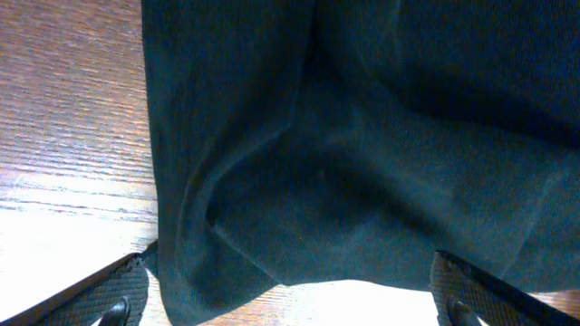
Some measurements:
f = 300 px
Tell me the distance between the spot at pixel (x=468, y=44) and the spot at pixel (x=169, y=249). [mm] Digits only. 166
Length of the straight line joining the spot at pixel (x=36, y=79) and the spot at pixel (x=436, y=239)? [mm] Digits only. 195
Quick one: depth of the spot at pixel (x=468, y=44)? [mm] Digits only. 130
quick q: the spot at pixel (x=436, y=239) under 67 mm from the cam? No.
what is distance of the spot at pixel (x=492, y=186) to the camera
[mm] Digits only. 141
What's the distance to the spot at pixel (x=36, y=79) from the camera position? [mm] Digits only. 117
